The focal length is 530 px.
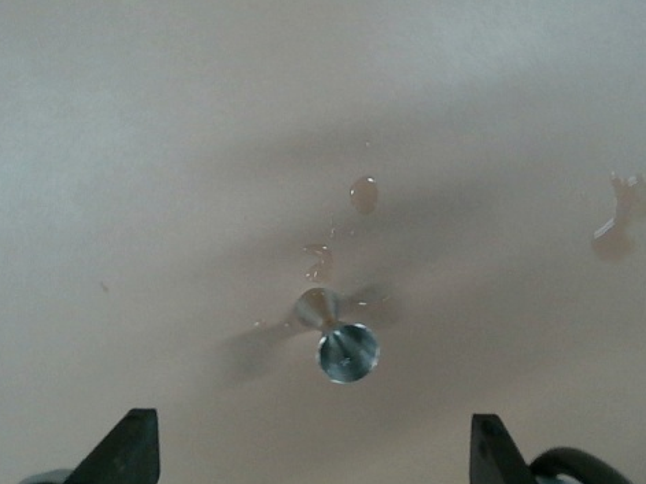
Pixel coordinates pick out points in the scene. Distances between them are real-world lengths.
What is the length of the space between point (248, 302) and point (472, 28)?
33.7 cm

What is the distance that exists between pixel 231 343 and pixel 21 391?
7.16 inches

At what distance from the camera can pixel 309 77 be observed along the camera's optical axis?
1.566ft

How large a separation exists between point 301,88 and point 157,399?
12.36 inches

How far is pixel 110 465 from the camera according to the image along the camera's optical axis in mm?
125

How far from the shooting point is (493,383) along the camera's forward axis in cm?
57.4

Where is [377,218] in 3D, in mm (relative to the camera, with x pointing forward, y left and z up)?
(514, -53, 23)

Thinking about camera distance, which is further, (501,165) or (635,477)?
(635,477)

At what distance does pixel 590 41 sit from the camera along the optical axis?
531 mm

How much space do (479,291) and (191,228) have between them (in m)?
0.30

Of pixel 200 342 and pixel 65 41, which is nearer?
pixel 65 41

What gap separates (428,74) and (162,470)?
454 millimetres

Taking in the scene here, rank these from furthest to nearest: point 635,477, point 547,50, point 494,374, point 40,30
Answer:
1. point 635,477
2. point 494,374
3. point 547,50
4. point 40,30

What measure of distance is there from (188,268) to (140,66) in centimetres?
17.6

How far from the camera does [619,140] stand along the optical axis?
0.56 metres

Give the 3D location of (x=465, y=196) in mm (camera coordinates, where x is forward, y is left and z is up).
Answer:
(530, -144, 46)

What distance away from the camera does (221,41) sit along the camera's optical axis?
1.498 feet

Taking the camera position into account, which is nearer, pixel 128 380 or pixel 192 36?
pixel 192 36

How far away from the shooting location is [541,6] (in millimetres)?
513

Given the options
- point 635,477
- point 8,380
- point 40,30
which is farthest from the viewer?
point 635,477

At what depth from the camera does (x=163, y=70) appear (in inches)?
17.75

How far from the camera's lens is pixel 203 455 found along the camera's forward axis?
1.696 feet

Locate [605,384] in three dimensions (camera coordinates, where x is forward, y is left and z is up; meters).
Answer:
(0.609, -0.333, -0.168)
